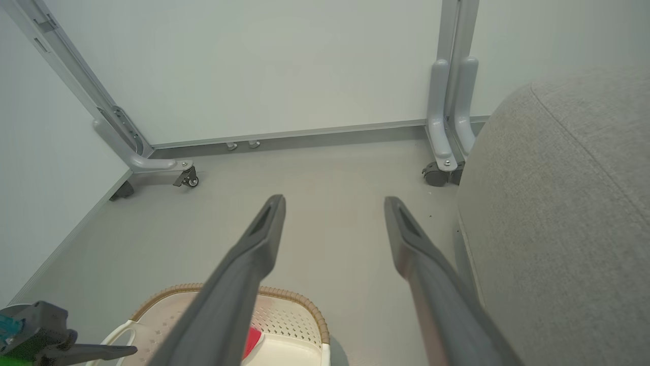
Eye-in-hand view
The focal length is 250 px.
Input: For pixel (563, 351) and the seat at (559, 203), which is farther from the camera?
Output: I think the seat at (559, 203).
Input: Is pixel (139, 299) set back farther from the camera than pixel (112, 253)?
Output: no
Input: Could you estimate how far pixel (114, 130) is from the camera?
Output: That's 69.7 centimeters.
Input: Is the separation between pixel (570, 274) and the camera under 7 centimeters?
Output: no
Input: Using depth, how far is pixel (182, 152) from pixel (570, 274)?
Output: My estimate is 105.2 centimeters.
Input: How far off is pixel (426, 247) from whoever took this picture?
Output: Pixel (426, 247) sits about 8.0 centimeters away.
